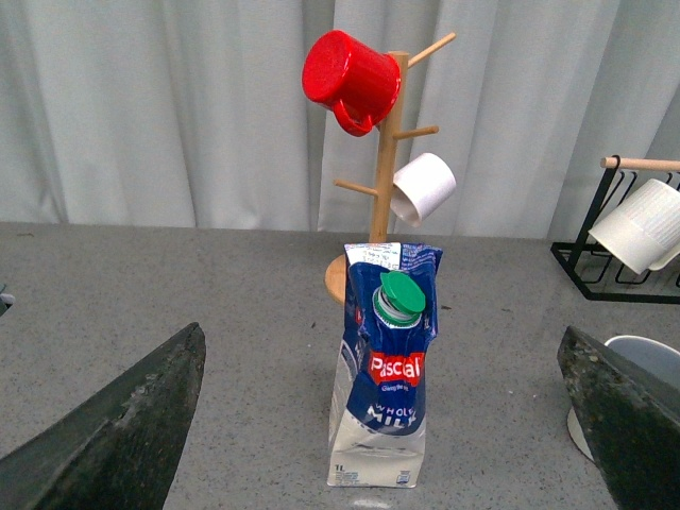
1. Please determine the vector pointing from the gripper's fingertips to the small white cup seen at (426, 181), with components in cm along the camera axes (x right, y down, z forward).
9.3, -11.4, 40.4
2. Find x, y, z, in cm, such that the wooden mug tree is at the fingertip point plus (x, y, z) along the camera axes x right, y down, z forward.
4.5, -16.3, 35.5
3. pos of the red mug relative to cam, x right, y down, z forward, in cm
1.0, -16.2, 37.7
